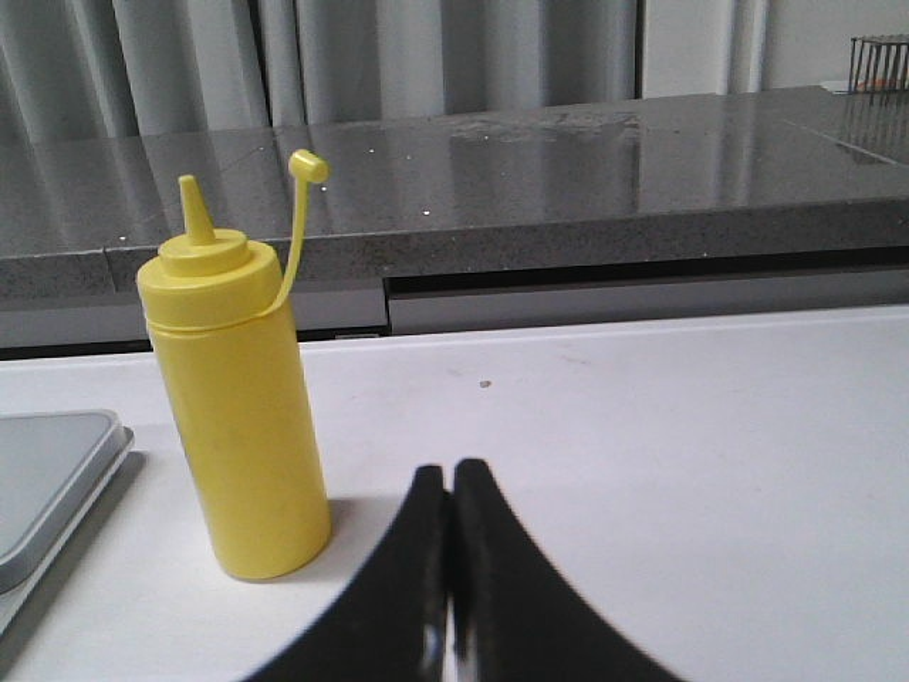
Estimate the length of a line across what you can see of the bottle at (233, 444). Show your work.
Real size: about 17.8 cm
Opposite edges: (232, 231), (235, 578)
Size in pixels = sqrt((235 - 232)^2 + (578 - 231)^2) = 347 px
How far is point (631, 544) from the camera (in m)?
0.365
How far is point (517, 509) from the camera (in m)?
0.397
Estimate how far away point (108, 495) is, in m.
0.438
